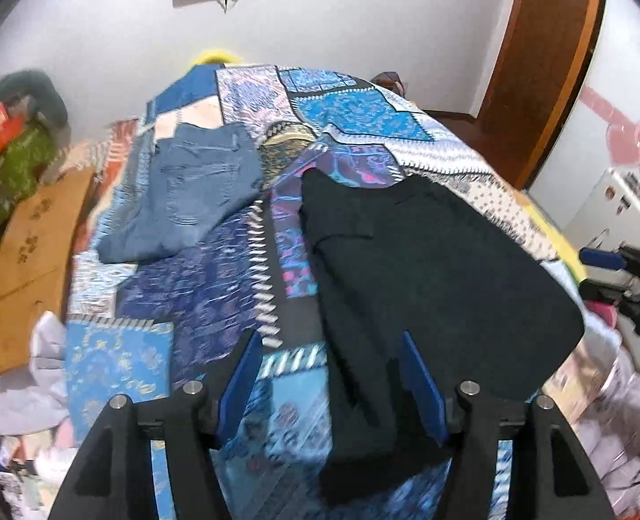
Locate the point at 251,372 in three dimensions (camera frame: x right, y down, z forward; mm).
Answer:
(-27, 43, 97)

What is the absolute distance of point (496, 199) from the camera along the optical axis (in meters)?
0.39

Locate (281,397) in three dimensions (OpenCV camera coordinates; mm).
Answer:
(-24, 85, 153)

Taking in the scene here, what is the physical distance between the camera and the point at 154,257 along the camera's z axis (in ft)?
0.97

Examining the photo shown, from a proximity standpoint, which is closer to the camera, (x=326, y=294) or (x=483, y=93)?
(x=326, y=294)

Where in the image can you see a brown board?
[33, 263]

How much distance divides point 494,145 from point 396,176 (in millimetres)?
2130

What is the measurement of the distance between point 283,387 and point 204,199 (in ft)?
0.99

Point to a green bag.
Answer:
(15,169)

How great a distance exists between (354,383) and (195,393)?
0.10m

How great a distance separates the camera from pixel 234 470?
0.12 metres

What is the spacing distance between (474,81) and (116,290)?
264.7cm

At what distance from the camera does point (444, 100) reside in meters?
1.81

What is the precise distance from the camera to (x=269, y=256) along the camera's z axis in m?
0.24

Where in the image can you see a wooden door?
(549, 67)

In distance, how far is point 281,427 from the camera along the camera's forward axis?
0.461 feet

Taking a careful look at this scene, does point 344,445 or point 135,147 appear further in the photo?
point 135,147

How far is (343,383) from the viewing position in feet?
0.50

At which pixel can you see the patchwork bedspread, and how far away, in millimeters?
[197,298], 225 millimeters

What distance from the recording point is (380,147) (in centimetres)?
41.1

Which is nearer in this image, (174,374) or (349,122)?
(174,374)
